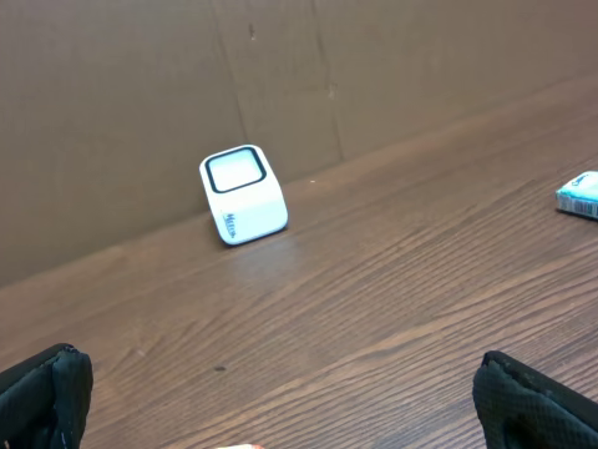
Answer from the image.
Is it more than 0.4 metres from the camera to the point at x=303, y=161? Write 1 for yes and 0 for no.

1

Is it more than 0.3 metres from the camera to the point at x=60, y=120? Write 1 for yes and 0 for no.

1

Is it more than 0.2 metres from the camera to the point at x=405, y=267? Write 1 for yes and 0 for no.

1

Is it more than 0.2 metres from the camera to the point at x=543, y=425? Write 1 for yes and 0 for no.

0

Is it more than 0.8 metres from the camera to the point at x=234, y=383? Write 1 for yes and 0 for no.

0

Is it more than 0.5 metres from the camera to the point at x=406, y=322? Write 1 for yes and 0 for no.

0

